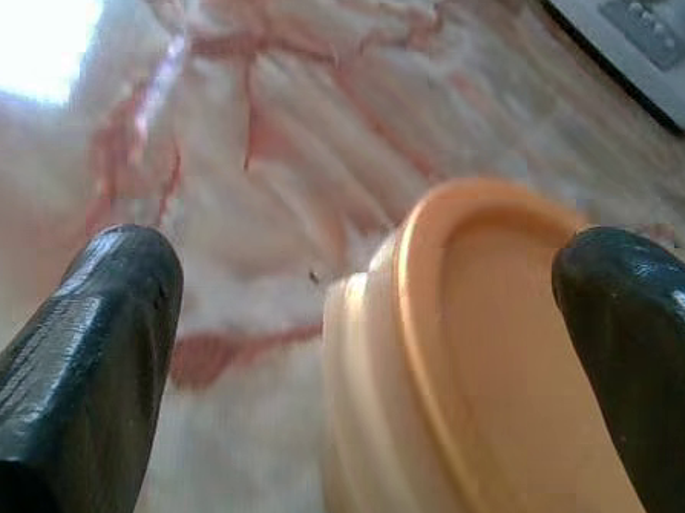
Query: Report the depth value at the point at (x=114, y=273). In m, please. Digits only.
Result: 0.082
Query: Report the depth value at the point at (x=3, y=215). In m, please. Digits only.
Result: 0.147
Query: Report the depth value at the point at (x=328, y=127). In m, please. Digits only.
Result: 0.255
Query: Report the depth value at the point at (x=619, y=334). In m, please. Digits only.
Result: 0.084
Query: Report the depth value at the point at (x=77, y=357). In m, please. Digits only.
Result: 0.065
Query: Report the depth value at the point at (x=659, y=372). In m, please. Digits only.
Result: 0.076
